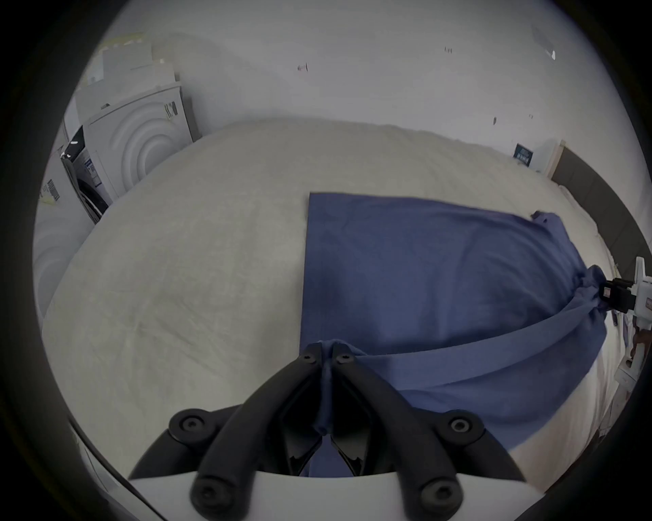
Operator: is the spot at (199, 334) further away than 9 in from cam
Write 1 for yes and 0 for no.
Robot: 0
Operator: How far is the spot at (236, 293) from where the picture was taken in inches? Number only.
Robot: 6.4
Operator: which one closer to camera, the spot at (452, 276) or the spot at (442, 391)?
Robot: spot at (442, 391)
